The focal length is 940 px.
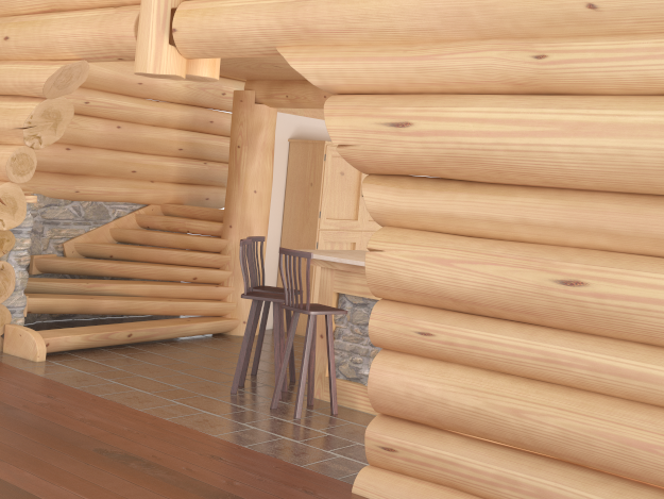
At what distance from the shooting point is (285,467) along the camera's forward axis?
623 centimetres

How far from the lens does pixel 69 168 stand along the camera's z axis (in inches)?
421

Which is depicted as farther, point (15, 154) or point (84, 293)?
point (84, 293)

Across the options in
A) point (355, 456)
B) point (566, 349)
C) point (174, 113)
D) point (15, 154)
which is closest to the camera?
point (566, 349)

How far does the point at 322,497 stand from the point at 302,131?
6960 mm

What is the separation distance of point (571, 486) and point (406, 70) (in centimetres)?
256

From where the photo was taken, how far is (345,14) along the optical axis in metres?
6.03

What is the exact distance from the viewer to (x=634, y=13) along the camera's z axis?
193 inches

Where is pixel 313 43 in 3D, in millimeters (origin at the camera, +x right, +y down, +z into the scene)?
(-121, -1392, 6300)

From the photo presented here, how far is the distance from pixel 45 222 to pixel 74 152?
876mm

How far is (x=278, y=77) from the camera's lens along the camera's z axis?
10.6 meters

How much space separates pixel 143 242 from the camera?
1137cm

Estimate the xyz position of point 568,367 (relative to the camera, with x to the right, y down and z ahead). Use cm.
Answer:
(125, 62, 512)

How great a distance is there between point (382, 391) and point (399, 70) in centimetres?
197

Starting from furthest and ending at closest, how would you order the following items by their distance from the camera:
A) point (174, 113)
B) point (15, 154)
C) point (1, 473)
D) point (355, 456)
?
1. point (174, 113)
2. point (15, 154)
3. point (355, 456)
4. point (1, 473)

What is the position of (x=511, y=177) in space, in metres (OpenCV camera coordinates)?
(1.02, -0.41, 5.40)

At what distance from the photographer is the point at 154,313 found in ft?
34.3

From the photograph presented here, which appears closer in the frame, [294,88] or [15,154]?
[15,154]

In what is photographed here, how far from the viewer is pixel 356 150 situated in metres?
5.94

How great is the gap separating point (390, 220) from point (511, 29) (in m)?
1.39

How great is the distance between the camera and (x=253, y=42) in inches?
261

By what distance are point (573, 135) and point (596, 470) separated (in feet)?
5.84

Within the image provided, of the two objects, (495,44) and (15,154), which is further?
(15,154)
